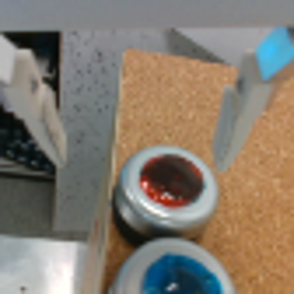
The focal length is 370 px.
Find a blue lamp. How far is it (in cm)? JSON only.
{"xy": [169, 278], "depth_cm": 18.9}
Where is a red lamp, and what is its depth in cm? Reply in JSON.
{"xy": [169, 180], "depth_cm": 23.8}
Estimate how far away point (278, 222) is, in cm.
28.1
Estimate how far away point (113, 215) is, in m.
0.249
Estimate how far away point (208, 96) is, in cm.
37.6
